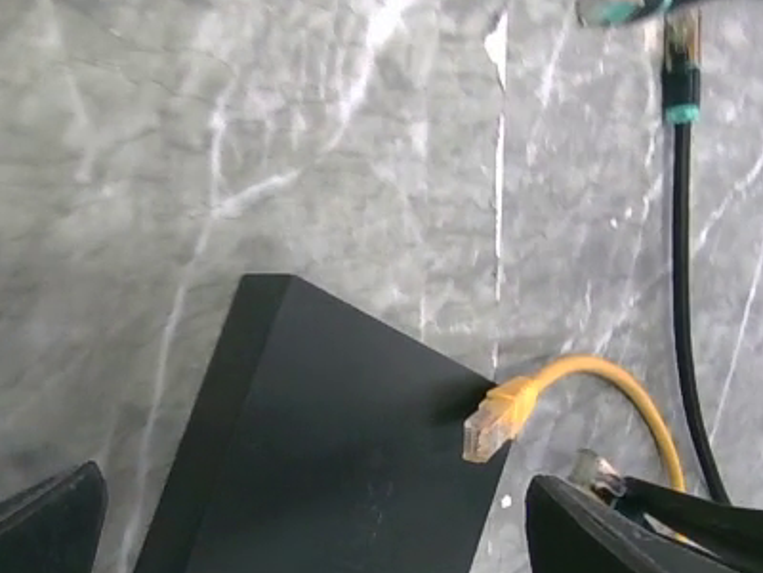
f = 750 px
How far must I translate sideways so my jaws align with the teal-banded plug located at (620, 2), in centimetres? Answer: Right by 11.0cm.
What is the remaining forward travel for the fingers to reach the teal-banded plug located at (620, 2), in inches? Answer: 8.5in.
